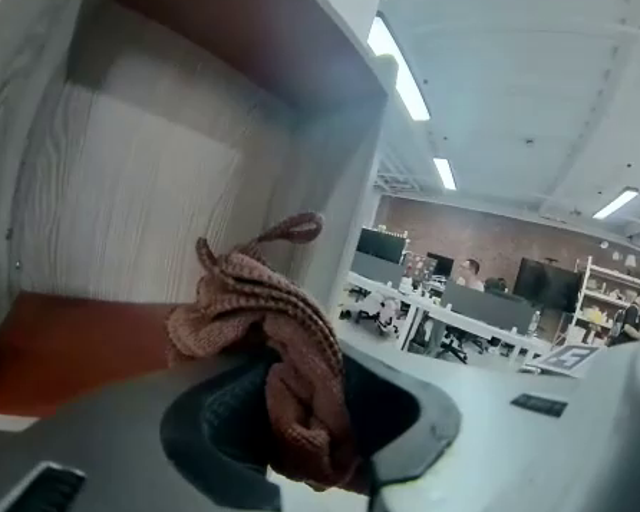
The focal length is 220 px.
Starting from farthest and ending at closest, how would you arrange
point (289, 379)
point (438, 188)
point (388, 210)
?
1. point (388, 210)
2. point (438, 188)
3. point (289, 379)

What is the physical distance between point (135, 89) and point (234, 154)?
0.120 m

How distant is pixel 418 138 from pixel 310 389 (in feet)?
11.731

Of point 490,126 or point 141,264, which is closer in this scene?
point 141,264

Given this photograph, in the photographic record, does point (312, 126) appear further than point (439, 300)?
No

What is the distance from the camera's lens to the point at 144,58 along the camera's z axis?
111mm

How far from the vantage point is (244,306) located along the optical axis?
84 mm

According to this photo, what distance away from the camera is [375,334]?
9.137 feet

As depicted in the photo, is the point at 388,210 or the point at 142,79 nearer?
the point at 142,79

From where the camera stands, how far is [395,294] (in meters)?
2.165

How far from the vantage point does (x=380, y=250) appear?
7.833ft

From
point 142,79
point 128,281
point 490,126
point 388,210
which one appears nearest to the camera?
point 142,79

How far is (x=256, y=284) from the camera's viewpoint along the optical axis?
0.288 ft

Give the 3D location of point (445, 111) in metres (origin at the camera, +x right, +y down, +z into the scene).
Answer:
(1.524, -1.674, 2.038)

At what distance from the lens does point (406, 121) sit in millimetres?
2498

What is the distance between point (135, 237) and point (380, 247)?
93.96 inches

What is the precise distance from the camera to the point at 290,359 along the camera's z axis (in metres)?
0.086

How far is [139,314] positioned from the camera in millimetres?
167

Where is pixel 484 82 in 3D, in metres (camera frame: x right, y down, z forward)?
(1.610, -1.594, 1.397)

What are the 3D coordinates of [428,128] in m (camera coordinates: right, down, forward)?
(1.505, -1.701, 2.483)

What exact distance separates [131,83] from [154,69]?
0.086ft

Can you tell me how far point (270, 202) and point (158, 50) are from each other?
211 mm

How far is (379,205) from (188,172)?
18.072 ft
